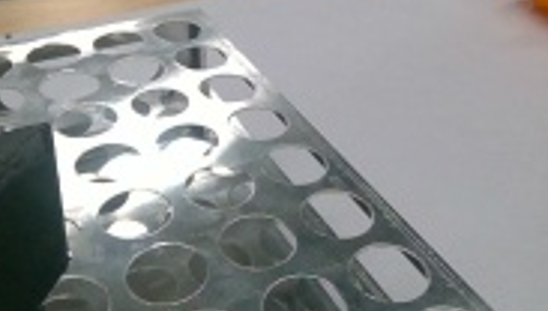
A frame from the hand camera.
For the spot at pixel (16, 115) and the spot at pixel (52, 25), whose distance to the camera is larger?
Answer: the spot at pixel (52, 25)
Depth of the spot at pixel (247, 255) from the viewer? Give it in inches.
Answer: around 6.3 in
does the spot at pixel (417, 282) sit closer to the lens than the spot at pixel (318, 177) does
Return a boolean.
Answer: true
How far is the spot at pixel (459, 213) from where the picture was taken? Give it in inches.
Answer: around 11.1 in
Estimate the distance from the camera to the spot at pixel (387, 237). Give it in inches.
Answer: around 6.6 in
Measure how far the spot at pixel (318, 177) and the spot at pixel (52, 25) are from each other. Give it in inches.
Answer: around 13.1 in
